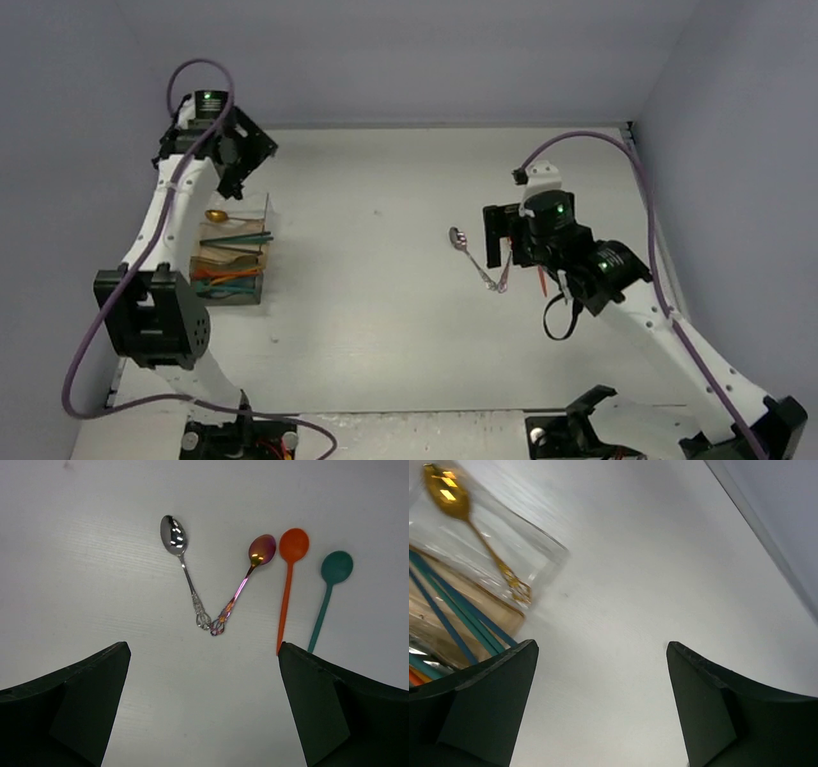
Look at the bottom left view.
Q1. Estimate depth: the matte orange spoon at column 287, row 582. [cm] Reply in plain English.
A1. The camera sees the matte orange spoon at column 287, row 582 at a depth of 34.8 cm.

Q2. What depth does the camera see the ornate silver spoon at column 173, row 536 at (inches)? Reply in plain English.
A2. The ornate silver spoon at column 173, row 536 sits 13.3 in from the camera.

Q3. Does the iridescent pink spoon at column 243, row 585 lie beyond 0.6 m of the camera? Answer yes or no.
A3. no

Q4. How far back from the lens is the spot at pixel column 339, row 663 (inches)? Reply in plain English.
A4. The spot at pixel column 339, row 663 lies at roughly 13.6 in from the camera.

